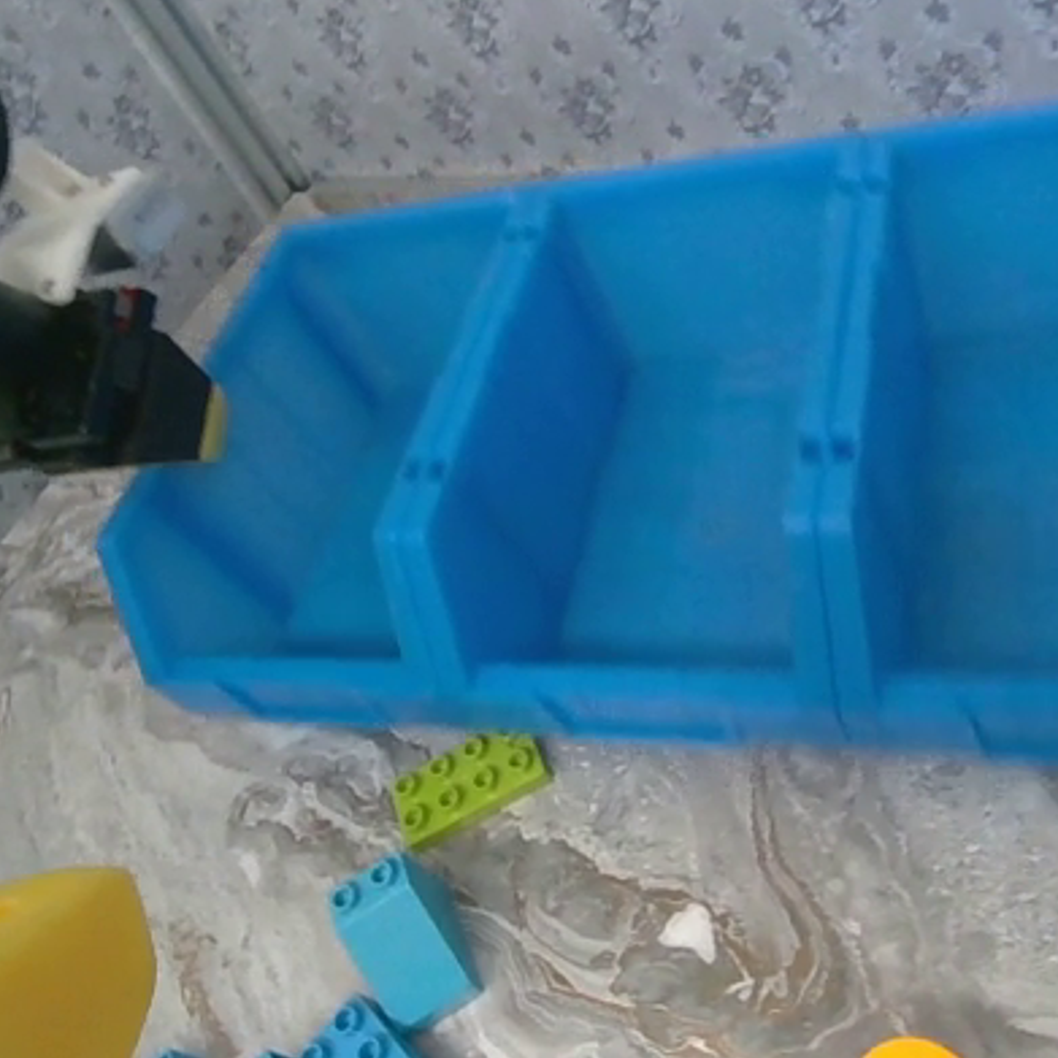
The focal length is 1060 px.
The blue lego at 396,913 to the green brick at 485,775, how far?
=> ~0.068 m
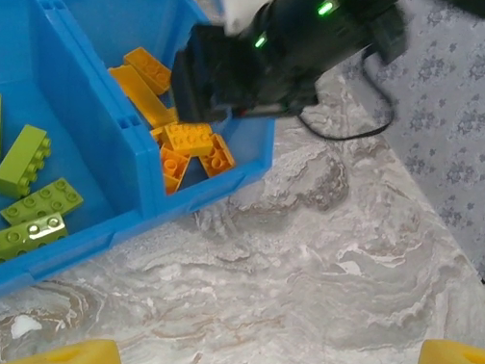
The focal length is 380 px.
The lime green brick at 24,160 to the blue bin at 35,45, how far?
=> ~0.125 m
